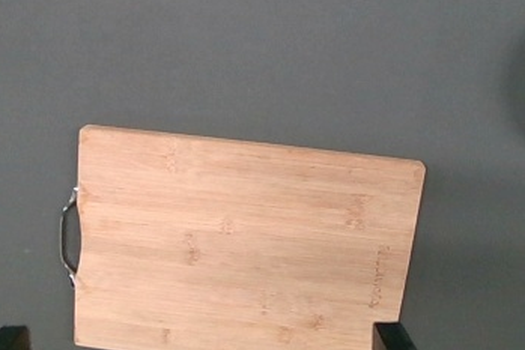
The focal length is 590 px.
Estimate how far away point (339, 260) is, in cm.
57.5
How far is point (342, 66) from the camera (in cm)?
54.3
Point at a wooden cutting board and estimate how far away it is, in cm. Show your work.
Position in the image: (230, 254)
Opposite edges: (82, 236), (406, 273)
Size in pixels = sqrt((406 - 82)**2 + (273 - 236)**2) = 326 px
Physical size ~ 32.5 cm
Distance from the camera = focal length * physical size / size in pixels = 590 * 32.5 / 326 = 58.8 cm
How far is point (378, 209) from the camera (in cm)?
56.0
